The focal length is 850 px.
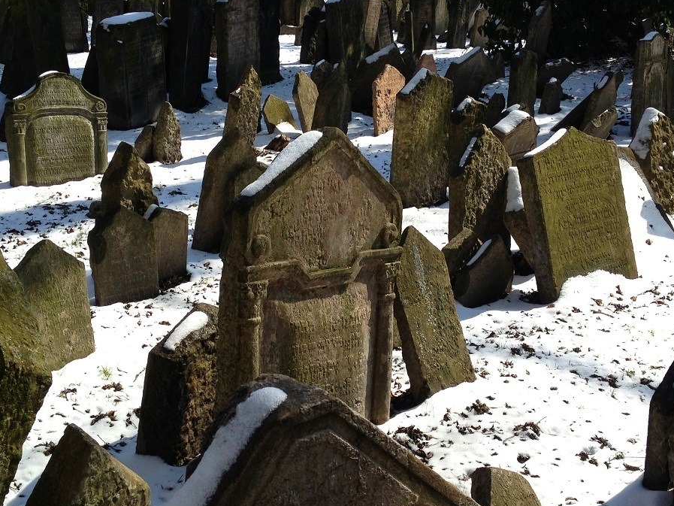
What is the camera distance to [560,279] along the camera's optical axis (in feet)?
24.4

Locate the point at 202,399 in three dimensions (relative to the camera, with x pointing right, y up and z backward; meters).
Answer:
(-0.79, -0.86, -4.99)

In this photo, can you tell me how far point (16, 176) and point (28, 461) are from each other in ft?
20.1

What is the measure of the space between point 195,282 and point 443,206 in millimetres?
3703

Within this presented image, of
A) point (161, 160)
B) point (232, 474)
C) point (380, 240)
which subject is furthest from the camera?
point (161, 160)

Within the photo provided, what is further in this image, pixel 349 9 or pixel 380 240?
pixel 349 9

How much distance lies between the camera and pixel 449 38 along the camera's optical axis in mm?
20969

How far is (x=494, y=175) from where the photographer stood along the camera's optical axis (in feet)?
27.3

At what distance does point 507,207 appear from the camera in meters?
7.64

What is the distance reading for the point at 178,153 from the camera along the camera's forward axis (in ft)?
38.0

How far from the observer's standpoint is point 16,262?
26.2ft

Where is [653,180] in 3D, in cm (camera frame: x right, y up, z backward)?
(366, 83, -972)

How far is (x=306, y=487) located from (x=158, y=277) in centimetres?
538

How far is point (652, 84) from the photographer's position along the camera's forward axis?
13290mm

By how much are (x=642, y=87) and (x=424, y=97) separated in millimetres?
5058

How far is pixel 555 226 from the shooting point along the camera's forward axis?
734 centimetres

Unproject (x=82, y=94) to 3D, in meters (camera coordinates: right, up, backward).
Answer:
(-3.14, 1.95, -10.47)

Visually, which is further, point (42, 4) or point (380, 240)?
point (42, 4)

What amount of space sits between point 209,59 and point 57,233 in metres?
7.87

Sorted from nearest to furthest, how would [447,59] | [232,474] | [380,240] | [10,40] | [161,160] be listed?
[232,474]
[380,240]
[161,160]
[10,40]
[447,59]

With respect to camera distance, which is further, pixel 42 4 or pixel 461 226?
pixel 42 4

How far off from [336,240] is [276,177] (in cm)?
58

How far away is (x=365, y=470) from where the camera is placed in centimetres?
271
